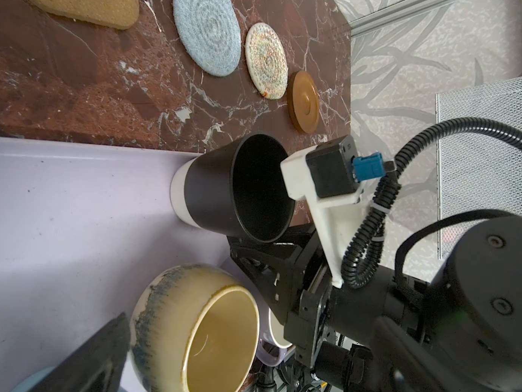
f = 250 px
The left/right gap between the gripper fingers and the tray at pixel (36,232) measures fifteen centimetres to the left.
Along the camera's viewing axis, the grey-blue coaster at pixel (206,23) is thirty centimetres out.
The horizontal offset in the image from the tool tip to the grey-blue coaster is five centimetres to the left.
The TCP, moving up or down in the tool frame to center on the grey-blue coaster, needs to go eleven centimetres up.
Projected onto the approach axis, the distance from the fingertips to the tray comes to nine centimetres.
